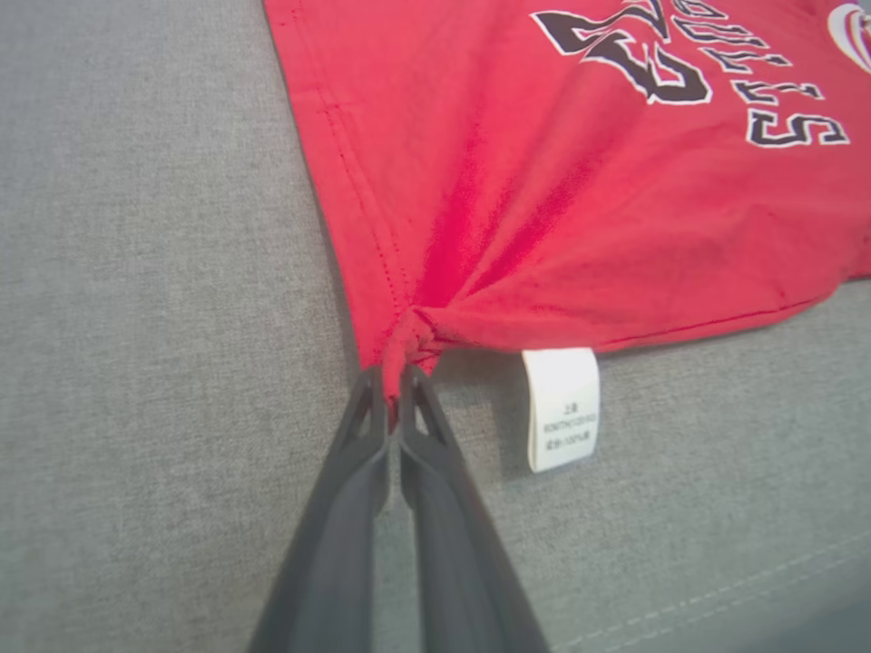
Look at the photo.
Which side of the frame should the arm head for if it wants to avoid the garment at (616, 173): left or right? left
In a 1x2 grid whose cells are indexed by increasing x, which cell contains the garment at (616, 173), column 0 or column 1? column 1
